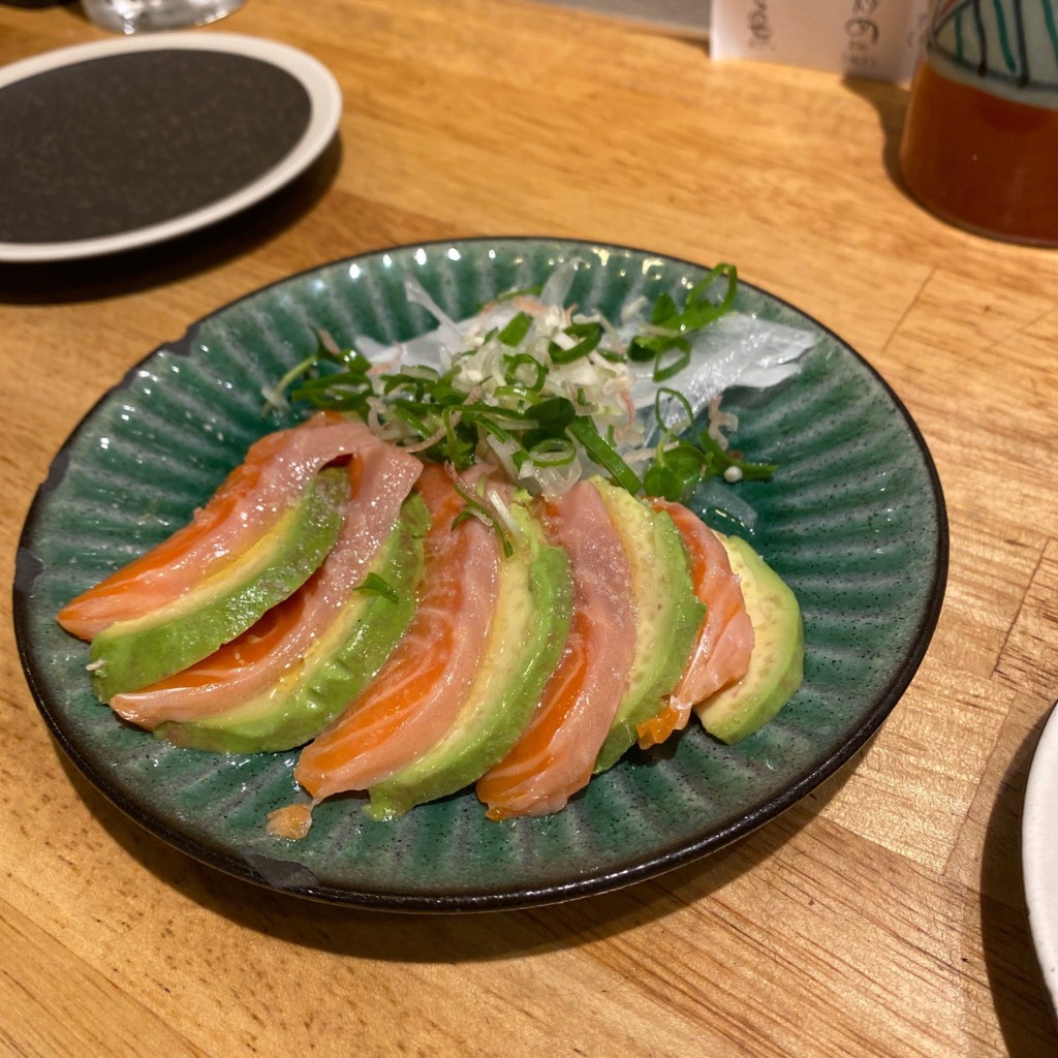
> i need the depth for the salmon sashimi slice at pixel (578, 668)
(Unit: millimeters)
~293mm
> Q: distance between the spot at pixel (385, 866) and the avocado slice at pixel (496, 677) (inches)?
~1.8in
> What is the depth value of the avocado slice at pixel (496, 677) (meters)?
~0.294m
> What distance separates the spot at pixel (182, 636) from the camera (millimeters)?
~300mm
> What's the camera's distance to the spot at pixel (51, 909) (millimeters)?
~297mm
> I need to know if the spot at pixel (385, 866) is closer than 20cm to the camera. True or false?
false
